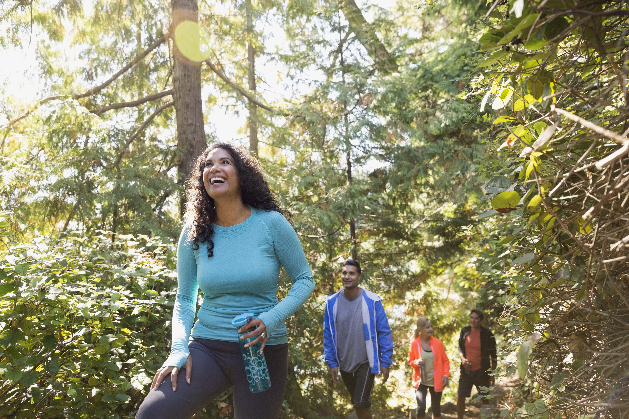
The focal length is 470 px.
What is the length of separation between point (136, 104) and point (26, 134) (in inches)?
71.5

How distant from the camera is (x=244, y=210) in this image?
2.46 meters

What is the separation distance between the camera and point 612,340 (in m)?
1.18

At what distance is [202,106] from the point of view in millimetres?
10188

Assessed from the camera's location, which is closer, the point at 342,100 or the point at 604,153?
the point at 604,153

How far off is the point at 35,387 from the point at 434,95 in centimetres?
874

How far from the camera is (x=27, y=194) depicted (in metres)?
7.56

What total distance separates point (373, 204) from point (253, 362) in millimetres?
6815

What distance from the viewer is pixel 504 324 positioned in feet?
6.57

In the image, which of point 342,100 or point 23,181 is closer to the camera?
point 23,181

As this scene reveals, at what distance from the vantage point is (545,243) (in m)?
1.45

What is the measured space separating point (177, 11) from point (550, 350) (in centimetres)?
813

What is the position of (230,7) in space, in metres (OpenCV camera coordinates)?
(-1.74, -4.18, 9.62)

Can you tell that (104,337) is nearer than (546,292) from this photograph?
No

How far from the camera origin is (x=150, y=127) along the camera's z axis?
29.3 feet

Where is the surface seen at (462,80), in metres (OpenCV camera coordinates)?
(0.91, -0.79, 2.84)

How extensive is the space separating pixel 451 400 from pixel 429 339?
17.3 ft

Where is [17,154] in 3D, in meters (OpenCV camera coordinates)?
(-3.95, -0.74, 6.19)

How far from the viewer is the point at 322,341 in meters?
9.01

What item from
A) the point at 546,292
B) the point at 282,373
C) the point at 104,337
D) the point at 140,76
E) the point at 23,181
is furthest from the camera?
the point at 140,76

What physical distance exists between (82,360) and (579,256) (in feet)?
8.79

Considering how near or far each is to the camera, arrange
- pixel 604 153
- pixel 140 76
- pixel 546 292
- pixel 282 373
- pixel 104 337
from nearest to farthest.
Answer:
pixel 604 153, pixel 546 292, pixel 282 373, pixel 104 337, pixel 140 76

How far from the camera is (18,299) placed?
8.40 ft
